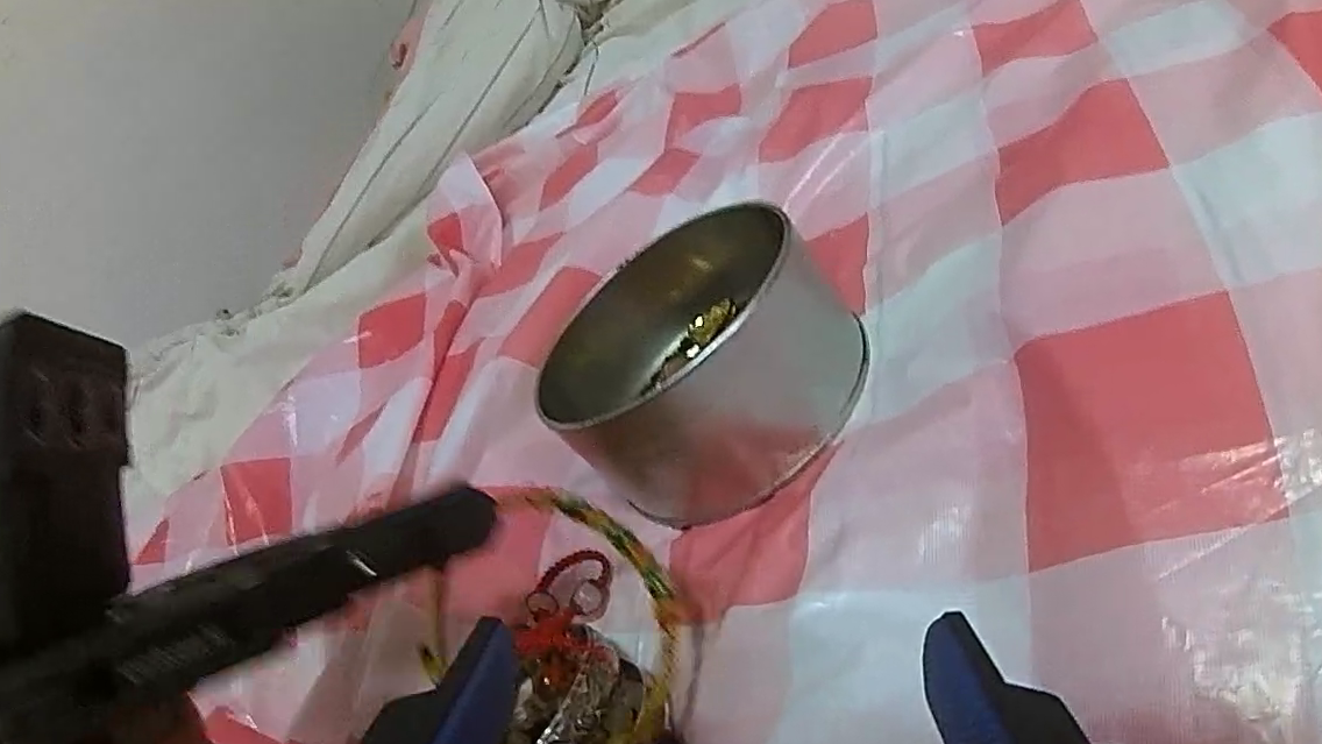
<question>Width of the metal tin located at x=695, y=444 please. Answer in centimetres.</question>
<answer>roughly 8.4 cm</answer>
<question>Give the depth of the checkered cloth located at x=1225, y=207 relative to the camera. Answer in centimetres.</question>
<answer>roughly 13.8 cm</answer>
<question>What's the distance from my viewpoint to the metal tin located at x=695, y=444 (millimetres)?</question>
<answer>roughly 192 mm</answer>
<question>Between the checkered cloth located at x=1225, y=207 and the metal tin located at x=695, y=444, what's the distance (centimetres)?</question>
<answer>roughly 15.4 cm</answer>
